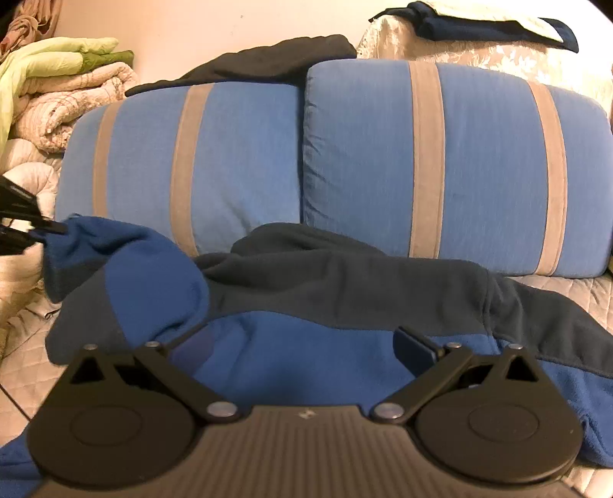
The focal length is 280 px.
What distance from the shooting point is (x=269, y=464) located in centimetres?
4.1

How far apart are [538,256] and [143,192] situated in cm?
66.8

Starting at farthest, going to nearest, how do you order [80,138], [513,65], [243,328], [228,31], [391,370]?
1. [228,31]
2. [80,138]
3. [513,65]
4. [243,328]
5. [391,370]

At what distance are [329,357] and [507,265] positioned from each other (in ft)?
1.029

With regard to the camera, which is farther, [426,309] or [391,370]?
[426,309]

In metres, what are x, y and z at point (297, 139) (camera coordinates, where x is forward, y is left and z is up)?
(0.418, 0.011, 0.188)

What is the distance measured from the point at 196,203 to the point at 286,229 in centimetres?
18.4

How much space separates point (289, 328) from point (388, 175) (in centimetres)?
24.5

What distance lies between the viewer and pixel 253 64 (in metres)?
0.424

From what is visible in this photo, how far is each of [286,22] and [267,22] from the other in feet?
0.182

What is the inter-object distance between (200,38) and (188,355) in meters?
0.920

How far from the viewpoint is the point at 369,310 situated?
0.924 ft

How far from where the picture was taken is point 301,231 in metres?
0.356

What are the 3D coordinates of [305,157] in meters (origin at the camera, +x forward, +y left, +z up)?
(0.412, -0.001, 0.155)

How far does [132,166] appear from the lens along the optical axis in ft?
1.445

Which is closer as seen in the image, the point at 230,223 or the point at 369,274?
the point at 369,274

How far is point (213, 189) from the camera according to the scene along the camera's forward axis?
1.419 ft

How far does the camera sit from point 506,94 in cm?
29.3

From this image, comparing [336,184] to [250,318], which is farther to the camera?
[336,184]

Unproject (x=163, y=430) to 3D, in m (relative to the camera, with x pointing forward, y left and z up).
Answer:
(0.045, 0.029, -0.034)

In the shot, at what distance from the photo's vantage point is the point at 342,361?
9.43 inches

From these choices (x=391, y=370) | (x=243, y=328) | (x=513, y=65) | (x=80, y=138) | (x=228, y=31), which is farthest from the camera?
(x=228, y=31)

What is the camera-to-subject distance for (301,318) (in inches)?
11.09
